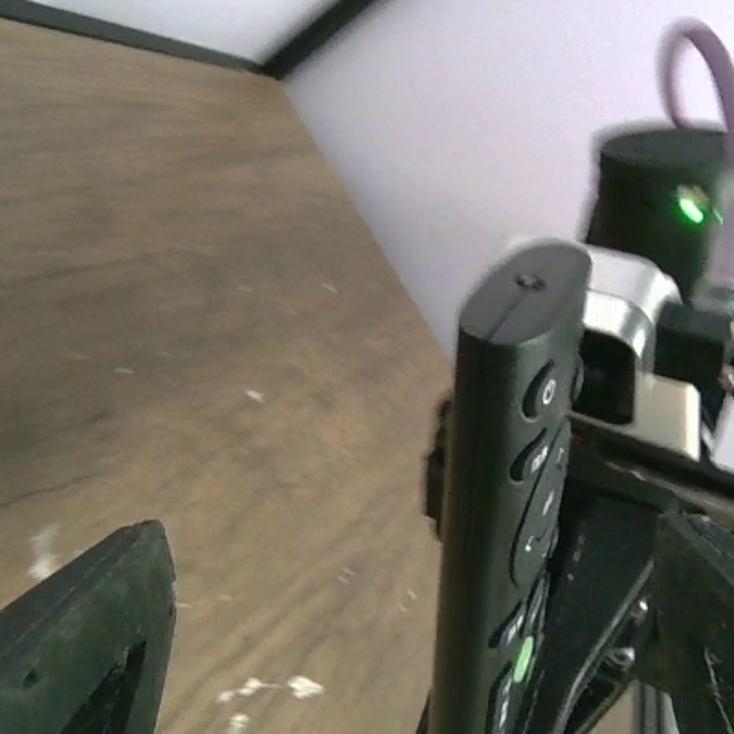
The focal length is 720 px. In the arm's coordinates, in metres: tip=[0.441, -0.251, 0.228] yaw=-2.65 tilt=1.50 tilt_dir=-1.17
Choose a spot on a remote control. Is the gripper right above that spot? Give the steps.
Remote control: at (520, 459)
Spot straight below the gripper: left of the image
Offset right in the image ~ 0.004 m
Offset up in the image ~ 0.012 m
Image right, in the arm's axes = (cos(yaw), sin(yaw)) = (cos(-2.65), sin(-2.65)) = (-0.882, -0.472)
Image up, in the arm's axes = (-sin(yaw), cos(yaw)) = (0.472, -0.882)
Move = offset right * image right + offset up * image up = 0.004 * (-0.882, -0.472) + 0.012 * (0.472, -0.882) = (0.002, -0.012) m
New position = tip + move = (0.441, -0.251) + (0.002, -0.012) = (0.443, -0.263) m
Length of the move = sqrt(0.002**2 + (-0.012)**2) = 0.012 m
Lined up (within 0.02 m)? 0.012 < 0.02, so yes
